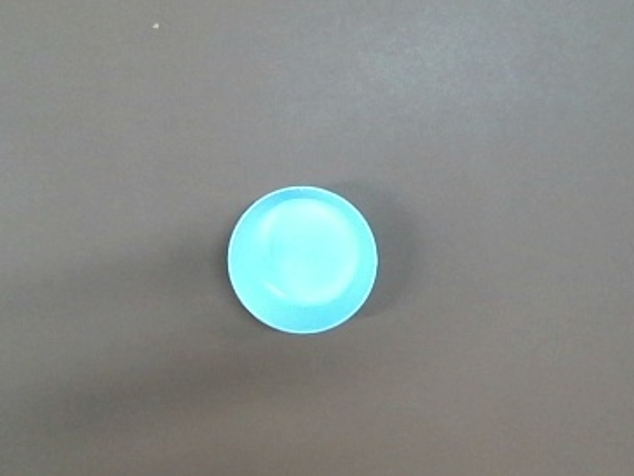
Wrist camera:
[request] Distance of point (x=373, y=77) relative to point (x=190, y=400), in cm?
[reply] It's about 32.6 centimeters.
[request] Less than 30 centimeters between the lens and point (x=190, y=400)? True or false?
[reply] false
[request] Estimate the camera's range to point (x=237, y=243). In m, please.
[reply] Roughly 0.575 meters.
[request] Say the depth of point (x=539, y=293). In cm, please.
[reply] It's about 58.5 centimeters away.
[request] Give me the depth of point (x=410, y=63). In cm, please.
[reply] Looks like 56.0 centimeters.
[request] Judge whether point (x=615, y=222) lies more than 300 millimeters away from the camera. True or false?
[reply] true
